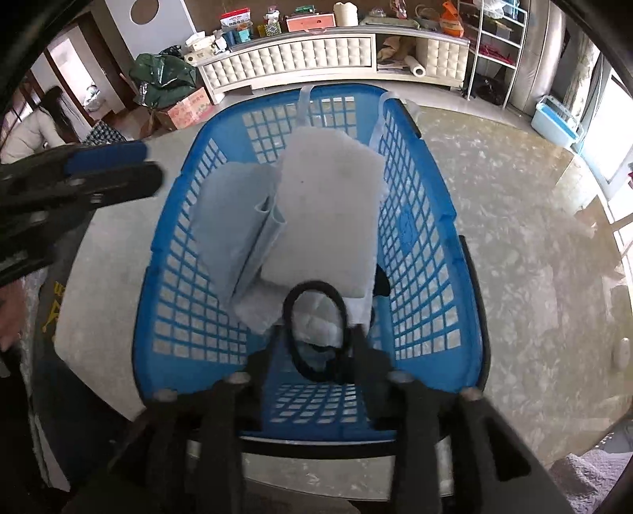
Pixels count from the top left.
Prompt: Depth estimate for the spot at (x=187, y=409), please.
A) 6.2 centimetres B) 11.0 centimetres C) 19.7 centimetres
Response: A

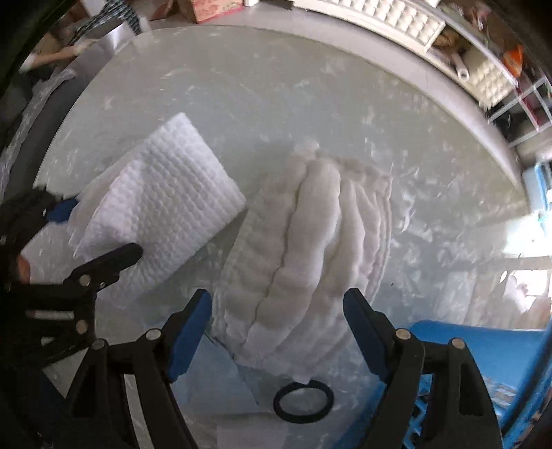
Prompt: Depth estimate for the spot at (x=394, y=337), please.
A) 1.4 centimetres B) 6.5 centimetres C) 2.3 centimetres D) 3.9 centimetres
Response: B

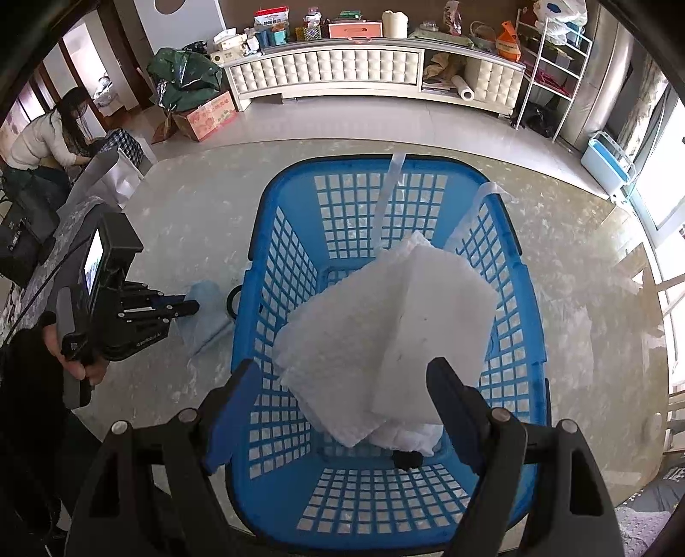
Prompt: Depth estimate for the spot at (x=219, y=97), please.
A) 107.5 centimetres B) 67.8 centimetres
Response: A

